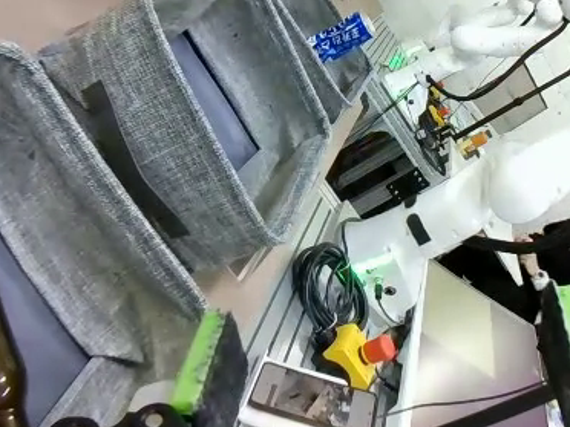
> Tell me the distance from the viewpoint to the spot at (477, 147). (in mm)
2361 mm or so.
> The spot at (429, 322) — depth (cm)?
The depth is 107.0 cm.
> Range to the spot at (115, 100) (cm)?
Its depth is about 36.8 cm.
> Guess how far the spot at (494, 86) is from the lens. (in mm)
The camera is 2717 mm from the spot at (494, 86).
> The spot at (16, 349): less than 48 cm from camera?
yep
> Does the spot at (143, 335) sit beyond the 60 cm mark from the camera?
nope
